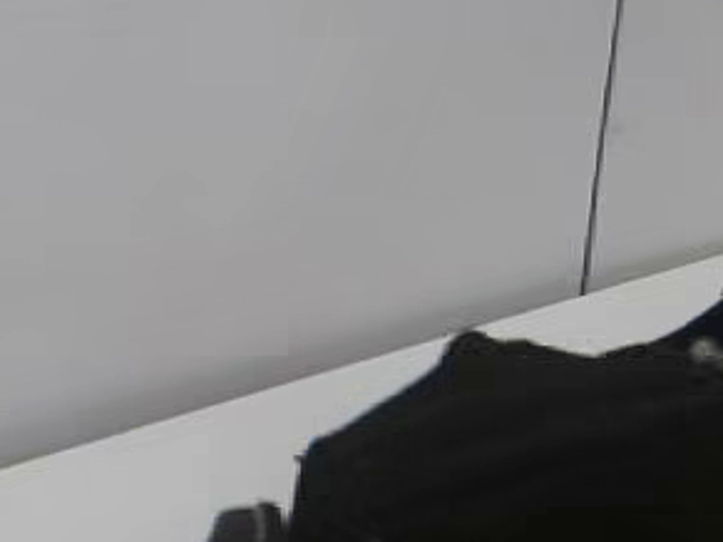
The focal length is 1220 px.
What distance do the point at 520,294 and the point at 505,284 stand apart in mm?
14

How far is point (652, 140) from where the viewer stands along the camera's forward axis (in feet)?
2.134

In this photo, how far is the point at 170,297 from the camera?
20.99 inches

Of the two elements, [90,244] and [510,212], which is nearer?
[90,244]

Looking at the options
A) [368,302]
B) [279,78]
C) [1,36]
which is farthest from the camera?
[368,302]

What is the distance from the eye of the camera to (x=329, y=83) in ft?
1.740

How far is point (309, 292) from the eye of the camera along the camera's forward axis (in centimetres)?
57.4

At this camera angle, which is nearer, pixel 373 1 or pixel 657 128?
pixel 373 1

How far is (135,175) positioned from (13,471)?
0.131 meters

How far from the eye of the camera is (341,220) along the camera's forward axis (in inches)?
22.31

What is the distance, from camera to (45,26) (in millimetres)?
452

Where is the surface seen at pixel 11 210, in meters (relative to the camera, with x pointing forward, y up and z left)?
(0.476, 0.024, 0.138)

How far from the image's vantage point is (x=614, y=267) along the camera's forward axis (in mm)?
679

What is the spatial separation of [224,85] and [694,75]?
10.59 inches

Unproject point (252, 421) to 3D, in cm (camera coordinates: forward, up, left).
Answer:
(52.9, -6.6, 4.8)

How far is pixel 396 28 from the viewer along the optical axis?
53.7 centimetres

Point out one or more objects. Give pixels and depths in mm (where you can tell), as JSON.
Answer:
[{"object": "pale panelled wall", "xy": [118, 93], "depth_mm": 479}, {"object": "bag", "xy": [614, 538]}]

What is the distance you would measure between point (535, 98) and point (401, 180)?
80mm
